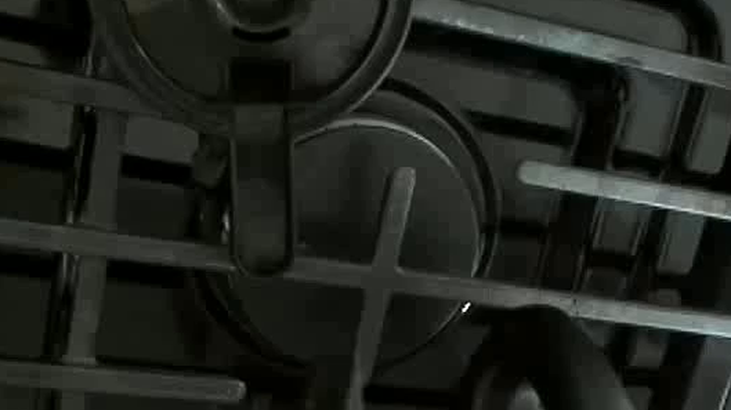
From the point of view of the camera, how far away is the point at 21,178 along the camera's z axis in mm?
391

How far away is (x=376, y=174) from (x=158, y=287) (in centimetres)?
9.9

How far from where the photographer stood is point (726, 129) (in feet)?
1.456

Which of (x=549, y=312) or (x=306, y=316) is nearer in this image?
(x=549, y=312)

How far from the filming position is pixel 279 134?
35.5 cm

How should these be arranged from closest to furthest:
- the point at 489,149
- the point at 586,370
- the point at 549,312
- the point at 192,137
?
1. the point at 586,370
2. the point at 549,312
3. the point at 192,137
4. the point at 489,149

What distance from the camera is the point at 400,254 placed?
0.422 m

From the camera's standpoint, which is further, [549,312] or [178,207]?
[178,207]

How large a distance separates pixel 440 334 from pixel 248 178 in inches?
5.11

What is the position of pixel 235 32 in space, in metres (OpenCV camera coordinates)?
(-0.042, -0.056, 0.338)

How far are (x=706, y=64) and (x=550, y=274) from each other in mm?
118

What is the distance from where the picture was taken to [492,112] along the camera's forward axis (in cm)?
44.0

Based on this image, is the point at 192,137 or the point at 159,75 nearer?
the point at 159,75

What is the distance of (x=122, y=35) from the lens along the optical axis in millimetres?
334

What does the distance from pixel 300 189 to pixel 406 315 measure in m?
0.069

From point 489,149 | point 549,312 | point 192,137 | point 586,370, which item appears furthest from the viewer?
point 489,149

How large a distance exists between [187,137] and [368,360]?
111 mm

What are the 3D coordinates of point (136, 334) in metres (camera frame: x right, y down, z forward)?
(-0.092, 0.053, 0.414)

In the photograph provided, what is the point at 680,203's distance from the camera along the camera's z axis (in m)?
0.404

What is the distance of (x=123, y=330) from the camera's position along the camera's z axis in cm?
41.2

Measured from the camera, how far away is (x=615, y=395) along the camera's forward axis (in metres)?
0.311

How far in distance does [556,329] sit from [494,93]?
0.441ft

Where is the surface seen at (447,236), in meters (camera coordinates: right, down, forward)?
(0.035, 0.014, 0.426)
